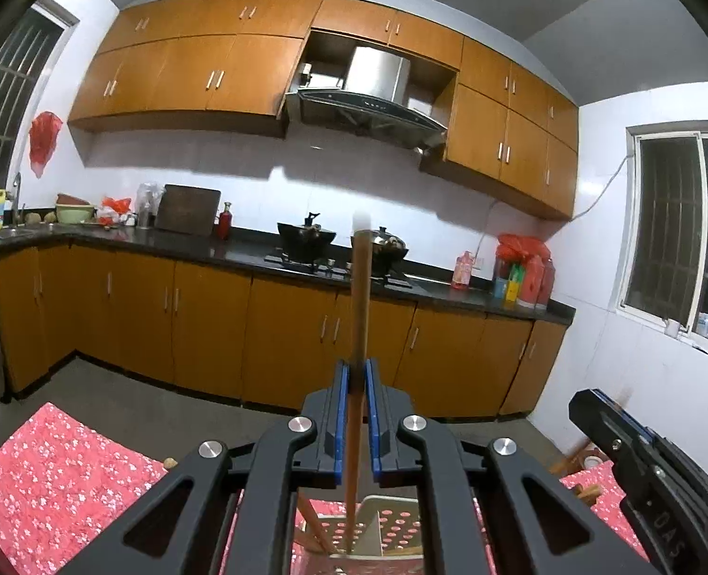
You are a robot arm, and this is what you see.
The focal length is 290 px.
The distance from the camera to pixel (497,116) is 141.4 centimeters.
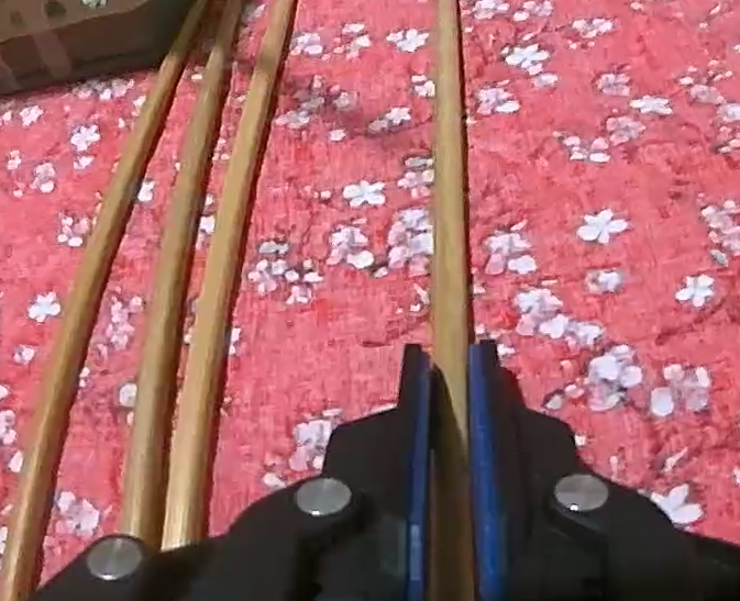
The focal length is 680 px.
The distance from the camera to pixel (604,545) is 7.3 centimeters.
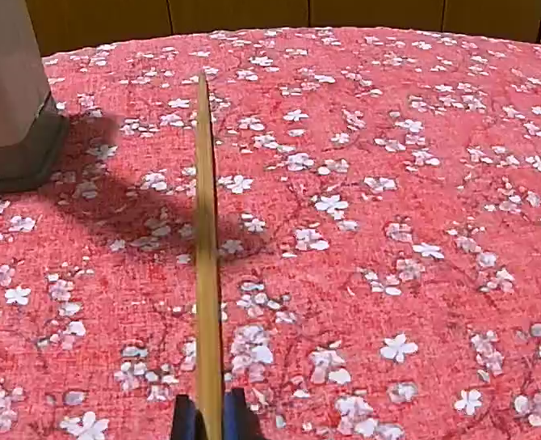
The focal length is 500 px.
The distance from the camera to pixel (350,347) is 14.2 centimeters.
